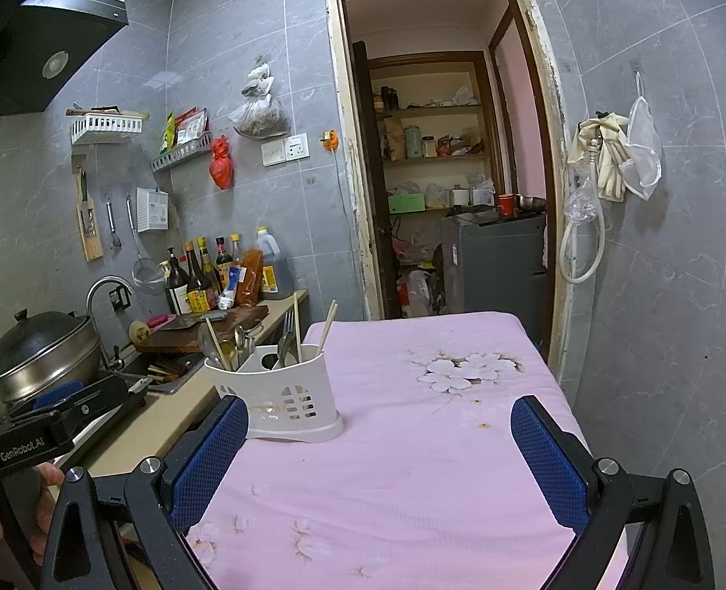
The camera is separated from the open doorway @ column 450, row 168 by 2112 millimetres.
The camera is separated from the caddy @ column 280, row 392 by 385 millimetres.
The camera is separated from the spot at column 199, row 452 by 73 millimetres.
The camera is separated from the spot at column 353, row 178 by 988 millimetres.
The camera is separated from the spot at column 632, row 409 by 635 millimetres.
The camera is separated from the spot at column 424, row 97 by 1980 millimetres.
